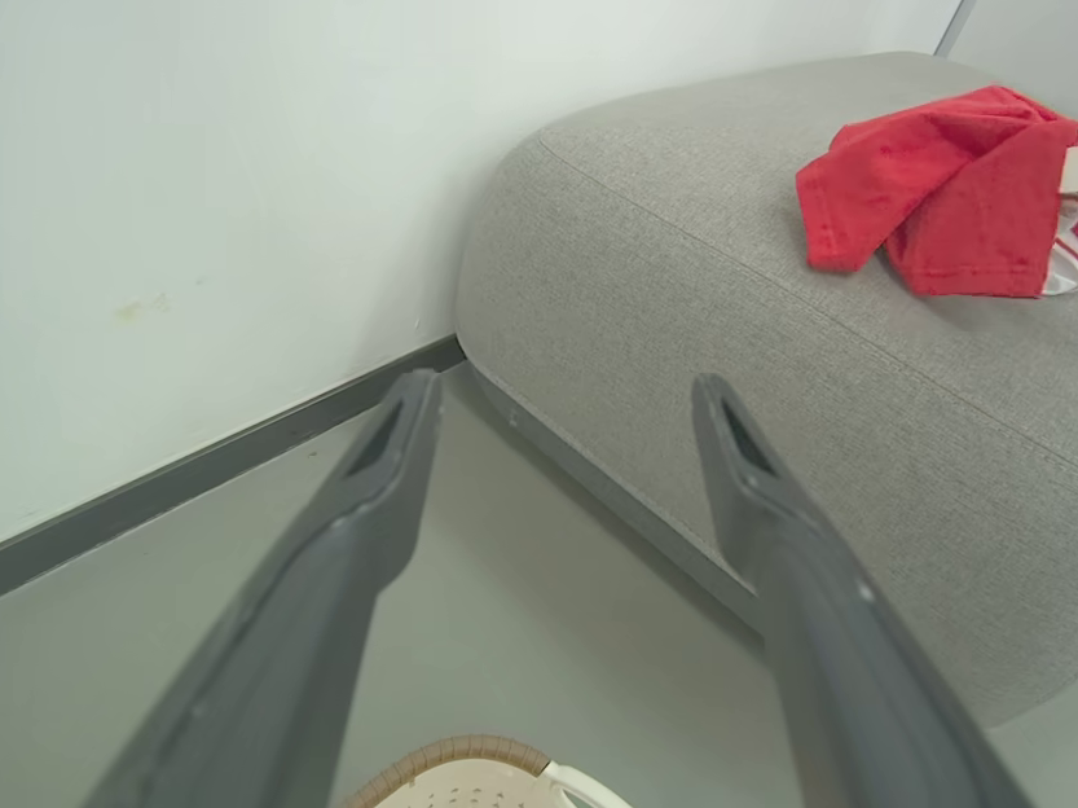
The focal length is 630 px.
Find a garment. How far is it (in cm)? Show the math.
Position in the image: (935, 175)
Edges: (943, 100), (960, 293)
Size in the image = √((960 − 943)² + (293 − 100)²) = 194 px
Actual size ≈ 11.7 cm
Depth = focal length × actual size / size in the image = 630 × 11.7 / 194 = 38.0 cm
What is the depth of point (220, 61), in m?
0.368
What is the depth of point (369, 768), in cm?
43.5
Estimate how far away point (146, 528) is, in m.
0.520
